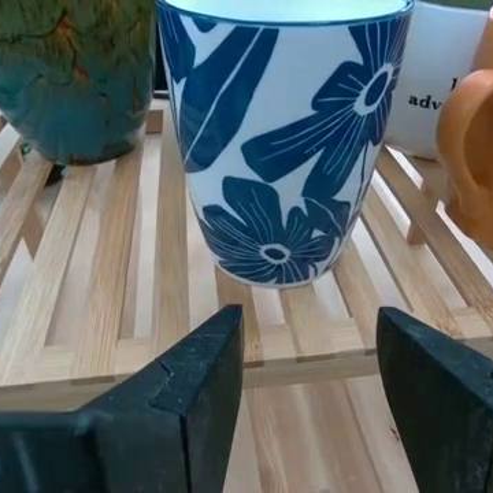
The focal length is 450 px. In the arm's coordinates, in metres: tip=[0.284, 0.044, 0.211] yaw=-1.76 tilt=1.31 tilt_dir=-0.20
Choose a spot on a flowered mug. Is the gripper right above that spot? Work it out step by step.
Flowered mug: pixel (285, 137)
Where the gripper would land: (295, 449)
Error right in the image: about -0.005 m
Error up in the image: about 0.056 m
Image right, in the arm's axes = (cos(yaw), sin(yaw)) = (cos(-1.76), sin(-1.76)) = (-0.188, -0.982)
Image up, in the arm's axes = (-sin(yaw), cos(yaw)) = (0.982, -0.188)
Move = error right * image right + error up * image up = -0.005 * (-0.188, -0.982) + 0.056 * (0.982, -0.188) = (0.056, -0.006) m
Target = tip + move = (0.284, 0.044) + (0.056, -0.006) = (0.340, 0.038) m
Length of the move = sqrt(0.056^2 + (-0.006)^2) = 0.056 m
Lined up (within 0.02 m)? 0.056 >= 0.02, so no
